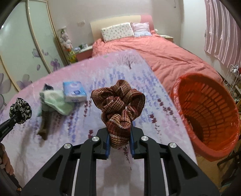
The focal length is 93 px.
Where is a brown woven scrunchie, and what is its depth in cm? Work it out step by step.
Pixel: (119, 104)
Endpoints: (101, 120), (144, 103)
Span in the image = sqrt((144 - 101)^2 + (120 - 103)^2) = 46 px
Physical span ≈ 6.1 cm
Distance from the camera = focal length * physical span / span in the image = 93 * 6.1 / 46 = 12.3 cm
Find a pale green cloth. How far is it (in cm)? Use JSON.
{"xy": [57, 102], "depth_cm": 17.2}
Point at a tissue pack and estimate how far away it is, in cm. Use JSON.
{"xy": [74, 91], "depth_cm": 18.9}
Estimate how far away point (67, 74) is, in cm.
33.5
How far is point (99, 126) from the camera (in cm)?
15.9
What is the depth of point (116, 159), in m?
0.12
